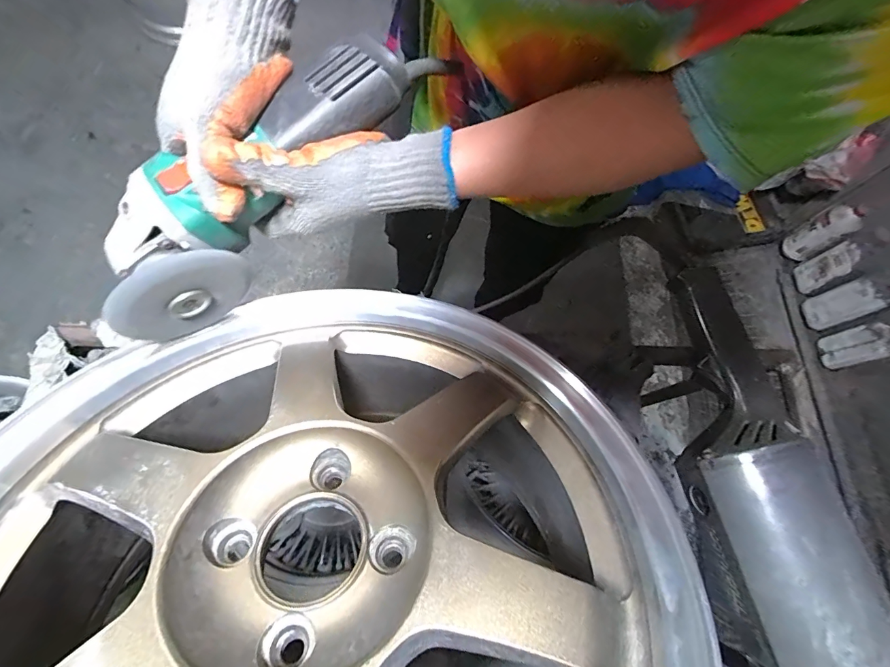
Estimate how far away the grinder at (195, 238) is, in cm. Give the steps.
Edges: (378, 44), (110, 345)
True size ≈ 29.9 cm
Size in pixels = √((378 - 110)² + (345 - 44)²) = 403 px
Focal length ≈ 410 px
Distance = focal length · true size / size in pixels = 410 · 29.9 / 403 = 30.4 cm
